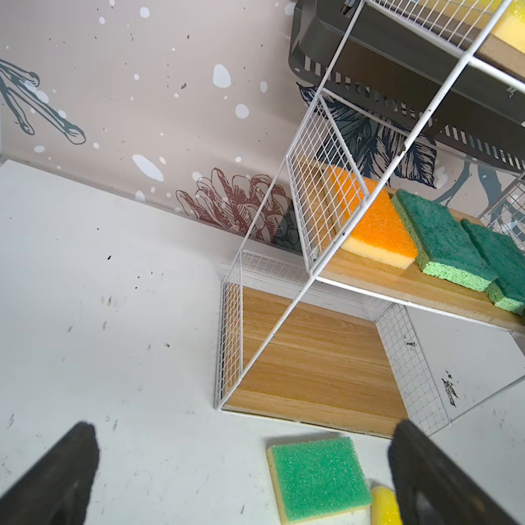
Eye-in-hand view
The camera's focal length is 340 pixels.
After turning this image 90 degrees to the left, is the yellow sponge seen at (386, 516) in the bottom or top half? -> Top
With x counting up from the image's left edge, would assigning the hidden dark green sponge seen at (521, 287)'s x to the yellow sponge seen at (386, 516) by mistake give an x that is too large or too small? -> Too large
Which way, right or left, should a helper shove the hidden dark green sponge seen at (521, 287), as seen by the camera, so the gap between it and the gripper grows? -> Right
